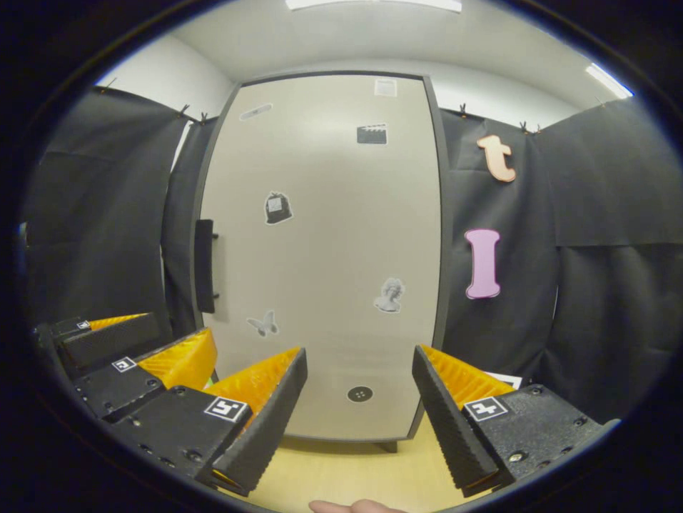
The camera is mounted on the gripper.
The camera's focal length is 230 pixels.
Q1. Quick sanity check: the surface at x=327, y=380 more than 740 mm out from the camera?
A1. Nope.

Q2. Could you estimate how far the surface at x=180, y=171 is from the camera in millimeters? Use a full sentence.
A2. The surface at x=180, y=171 sits 878 mm from the camera.

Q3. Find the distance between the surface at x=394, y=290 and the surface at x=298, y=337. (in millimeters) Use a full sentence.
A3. A string stretched from the surface at x=394, y=290 to the surface at x=298, y=337 would measure 151 mm.

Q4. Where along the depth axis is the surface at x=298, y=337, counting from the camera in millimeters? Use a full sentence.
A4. In camera coordinates, the surface at x=298, y=337 has a depth of 298 mm.

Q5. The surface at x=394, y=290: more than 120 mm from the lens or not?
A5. Yep.

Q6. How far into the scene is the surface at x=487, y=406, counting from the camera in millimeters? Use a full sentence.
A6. The camera is separated from the surface at x=487, y=406 by 56 mm.

